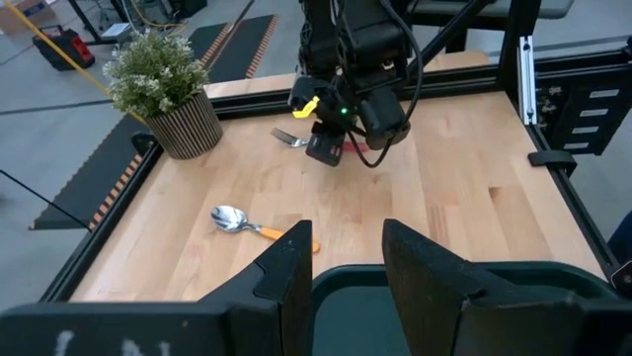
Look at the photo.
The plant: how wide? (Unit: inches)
6.4 inches

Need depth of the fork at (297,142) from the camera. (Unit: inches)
24.9 inches

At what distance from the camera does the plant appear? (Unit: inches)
21.4 inches

